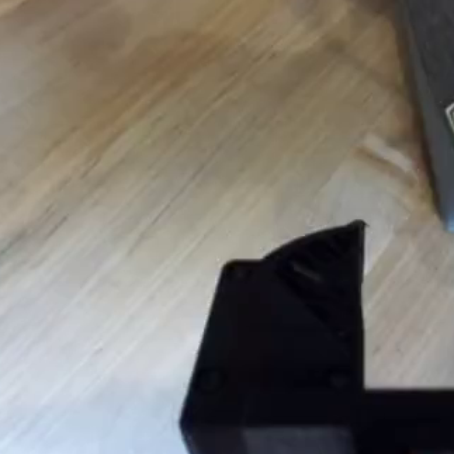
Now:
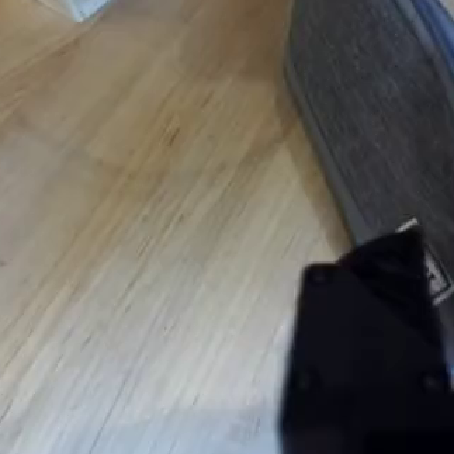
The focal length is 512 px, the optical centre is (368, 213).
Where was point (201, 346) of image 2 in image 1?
[270, 158]
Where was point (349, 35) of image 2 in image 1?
out of view
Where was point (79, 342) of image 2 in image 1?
[166, 124]
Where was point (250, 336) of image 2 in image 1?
[313, 163]
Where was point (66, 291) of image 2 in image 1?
[163, 81]
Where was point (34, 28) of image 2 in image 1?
out of view
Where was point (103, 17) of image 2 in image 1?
out of view
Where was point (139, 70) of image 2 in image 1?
out of view
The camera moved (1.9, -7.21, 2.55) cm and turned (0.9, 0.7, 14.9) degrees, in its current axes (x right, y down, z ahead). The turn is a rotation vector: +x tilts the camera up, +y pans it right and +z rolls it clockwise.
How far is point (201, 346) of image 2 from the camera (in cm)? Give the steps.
In image 1: (270, 158)
Lens distortion: small
With the camera's turn undone = (270, 158) rotated by (-0.9, -0.7, -14.9) degrees = (254, 194)
Parallax in y = 194 - 346 = -152 px
Pixels from centre = 194 - 213 = -19 px
Depth = (focal length × move down - pixels from centre × move ahead) / parallax = (512 × (-7.21) - (-19) × 2.55) / (-152) = (-3691.52 - (-48.45)) / (-152) = -3643.07 / (-152) = 24.0 cm
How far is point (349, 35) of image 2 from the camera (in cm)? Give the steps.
In image 1: out of view, so can't triangulate
Depth ≈ 23.8 cm
